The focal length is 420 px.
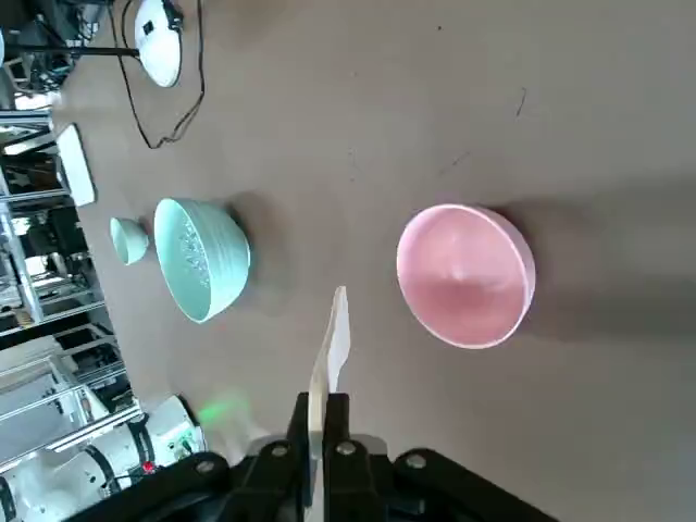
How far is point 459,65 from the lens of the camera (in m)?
0.35

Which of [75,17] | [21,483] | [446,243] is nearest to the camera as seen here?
[446,243]

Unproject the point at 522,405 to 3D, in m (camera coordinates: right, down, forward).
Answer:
(0.161, 0.132, 0.389)

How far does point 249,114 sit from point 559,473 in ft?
1.84

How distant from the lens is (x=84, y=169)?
129.0cm

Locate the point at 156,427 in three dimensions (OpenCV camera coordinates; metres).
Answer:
(-0.508, 0.434, 1.099)

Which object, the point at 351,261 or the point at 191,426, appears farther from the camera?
the point at 191,426

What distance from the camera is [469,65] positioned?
1.128 feet

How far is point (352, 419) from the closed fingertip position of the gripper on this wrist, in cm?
47.2

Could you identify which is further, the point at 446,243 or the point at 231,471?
the point at 446,243

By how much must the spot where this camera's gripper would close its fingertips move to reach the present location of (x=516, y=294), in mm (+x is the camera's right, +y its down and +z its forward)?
(144, -29, 187)

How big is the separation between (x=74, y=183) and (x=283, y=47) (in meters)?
1.26

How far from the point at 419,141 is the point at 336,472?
0.35 meters

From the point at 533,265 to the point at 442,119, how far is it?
0.15 meters

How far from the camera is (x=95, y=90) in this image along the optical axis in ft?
3.44

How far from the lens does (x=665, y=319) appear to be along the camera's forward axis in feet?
0.95

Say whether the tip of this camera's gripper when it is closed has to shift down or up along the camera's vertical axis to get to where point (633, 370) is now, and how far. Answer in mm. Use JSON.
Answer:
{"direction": "down", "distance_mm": 26}

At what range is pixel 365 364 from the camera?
543 millimetres

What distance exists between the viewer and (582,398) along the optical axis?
0.35 meters

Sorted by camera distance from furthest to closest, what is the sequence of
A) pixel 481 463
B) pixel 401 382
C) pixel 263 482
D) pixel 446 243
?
pixel 401 382
pixel 481 463
pixel 446 243
pixel 263 482

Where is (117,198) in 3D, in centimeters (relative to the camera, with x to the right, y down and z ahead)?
(-63.1, -17.6, 114.1)

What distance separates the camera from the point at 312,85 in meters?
0.48

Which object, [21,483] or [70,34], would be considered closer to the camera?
[21,483]

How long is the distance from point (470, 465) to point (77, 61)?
50.95 inches

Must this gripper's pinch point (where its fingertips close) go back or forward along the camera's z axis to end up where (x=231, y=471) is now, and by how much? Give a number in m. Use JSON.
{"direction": "back", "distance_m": 0.048}

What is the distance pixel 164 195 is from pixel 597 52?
827 millimetres

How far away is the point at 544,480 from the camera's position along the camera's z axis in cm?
39.2
